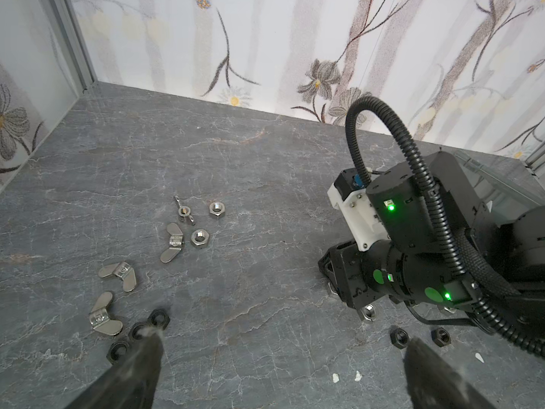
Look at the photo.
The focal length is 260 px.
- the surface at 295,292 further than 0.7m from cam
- No.
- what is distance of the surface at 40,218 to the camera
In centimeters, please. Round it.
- Roughly 36cm from the viewpoint.
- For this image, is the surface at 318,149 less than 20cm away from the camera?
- No.
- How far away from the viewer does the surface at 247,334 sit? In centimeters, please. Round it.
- 32cm from the camera.
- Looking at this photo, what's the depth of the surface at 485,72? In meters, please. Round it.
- Close to 0.57m.
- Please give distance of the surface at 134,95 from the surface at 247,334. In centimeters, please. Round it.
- About 51cm, straight-line.
